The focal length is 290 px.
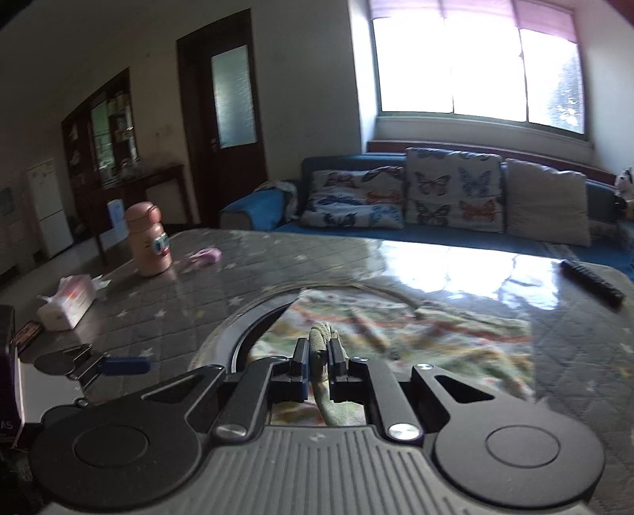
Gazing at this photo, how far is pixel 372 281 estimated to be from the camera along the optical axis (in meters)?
0.480

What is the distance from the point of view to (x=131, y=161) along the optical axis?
263.9cm

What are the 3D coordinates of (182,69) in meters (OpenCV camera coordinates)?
(-1.269, -1.940, 2.074)

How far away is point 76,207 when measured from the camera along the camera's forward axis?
362.3cm

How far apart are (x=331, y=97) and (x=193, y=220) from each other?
1854 millimetres

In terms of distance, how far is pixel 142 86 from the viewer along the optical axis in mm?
2247

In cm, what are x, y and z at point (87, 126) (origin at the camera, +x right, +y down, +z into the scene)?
(-355.4, -229.3, 308.2)

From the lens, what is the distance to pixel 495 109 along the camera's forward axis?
1965 millimetres

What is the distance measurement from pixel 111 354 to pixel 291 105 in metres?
2.101

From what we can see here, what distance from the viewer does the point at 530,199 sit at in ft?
4.534

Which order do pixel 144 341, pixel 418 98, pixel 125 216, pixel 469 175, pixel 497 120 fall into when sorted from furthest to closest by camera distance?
pixel 418 98
pixel 497 120
pixel 469 175
pixel 125 216
pixel 144 341

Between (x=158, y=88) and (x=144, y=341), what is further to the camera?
(x=158, y=88)

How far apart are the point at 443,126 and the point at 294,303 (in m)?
2.412

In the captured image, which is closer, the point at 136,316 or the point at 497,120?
the point at 136,316

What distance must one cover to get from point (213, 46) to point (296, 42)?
106.4 centimetres

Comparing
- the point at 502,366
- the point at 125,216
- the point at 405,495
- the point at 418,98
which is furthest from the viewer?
the point at 418,98

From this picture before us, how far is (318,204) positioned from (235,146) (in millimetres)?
1294

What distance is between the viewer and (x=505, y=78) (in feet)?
5.810

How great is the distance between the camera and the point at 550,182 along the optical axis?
1291 mm

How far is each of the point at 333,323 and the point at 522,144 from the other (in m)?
2.579

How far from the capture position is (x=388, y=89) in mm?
2262

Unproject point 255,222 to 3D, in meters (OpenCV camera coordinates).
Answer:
(-0.330, -0.284, 1.549)
